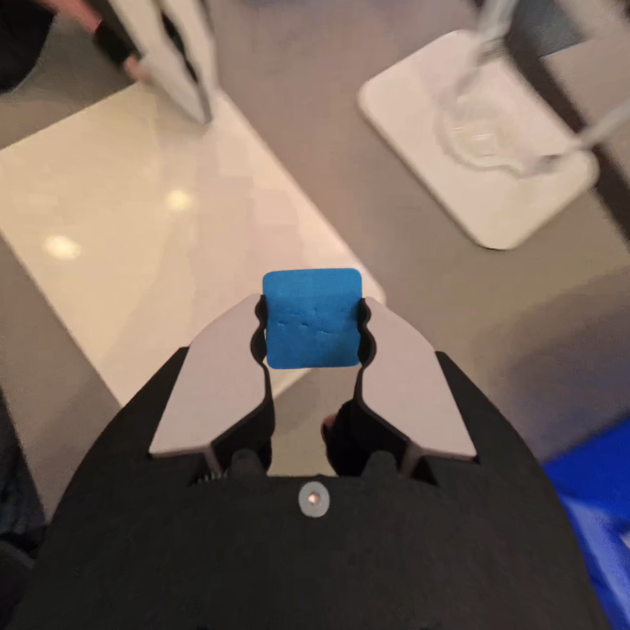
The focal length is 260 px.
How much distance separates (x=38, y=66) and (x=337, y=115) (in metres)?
0.29

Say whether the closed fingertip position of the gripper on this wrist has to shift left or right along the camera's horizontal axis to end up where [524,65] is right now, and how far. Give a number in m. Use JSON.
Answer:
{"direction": "right", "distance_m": 0.240}

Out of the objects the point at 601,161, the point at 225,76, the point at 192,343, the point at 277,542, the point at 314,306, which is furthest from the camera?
the point at 601,161

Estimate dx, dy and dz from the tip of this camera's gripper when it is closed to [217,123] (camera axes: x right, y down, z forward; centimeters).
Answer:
(-9.4, -17.8, 11.3)

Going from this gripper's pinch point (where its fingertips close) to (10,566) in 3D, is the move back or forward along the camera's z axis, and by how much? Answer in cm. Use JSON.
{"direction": "forward", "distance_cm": 4.0}

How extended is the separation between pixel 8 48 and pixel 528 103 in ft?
1.67

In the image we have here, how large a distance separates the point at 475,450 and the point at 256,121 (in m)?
0.31

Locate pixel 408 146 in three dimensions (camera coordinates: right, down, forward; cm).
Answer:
(9.5, -17.0, 26.8)

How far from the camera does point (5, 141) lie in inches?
9.34

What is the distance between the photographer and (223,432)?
0.212 ft

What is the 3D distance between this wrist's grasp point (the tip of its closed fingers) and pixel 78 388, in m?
0.21

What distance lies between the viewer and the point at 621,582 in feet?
0.55

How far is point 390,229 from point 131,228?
236 millimetres

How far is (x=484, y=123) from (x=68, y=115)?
15.89 inches

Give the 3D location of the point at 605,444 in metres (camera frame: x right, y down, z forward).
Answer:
(0.235, 0.105, 0.214)

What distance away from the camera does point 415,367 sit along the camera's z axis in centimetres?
8.6

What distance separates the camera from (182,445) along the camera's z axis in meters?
0.06

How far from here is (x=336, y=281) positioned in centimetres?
12.9

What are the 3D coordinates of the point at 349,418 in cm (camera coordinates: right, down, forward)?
(2.9, 8.7, 22.1)

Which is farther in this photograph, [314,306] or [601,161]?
[601,161]

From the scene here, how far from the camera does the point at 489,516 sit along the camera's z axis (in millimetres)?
51

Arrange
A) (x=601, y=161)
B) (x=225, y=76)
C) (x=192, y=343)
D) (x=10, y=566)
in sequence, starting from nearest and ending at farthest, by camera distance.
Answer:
(x=192, y=343) → (x=10, y=566) → (x=225, y=76) → (x=601, y=161)

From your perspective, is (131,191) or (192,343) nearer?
(192,343)

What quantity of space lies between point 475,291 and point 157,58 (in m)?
0.33

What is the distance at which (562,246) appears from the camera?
0.877 feet

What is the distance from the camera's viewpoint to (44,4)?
0.26 m
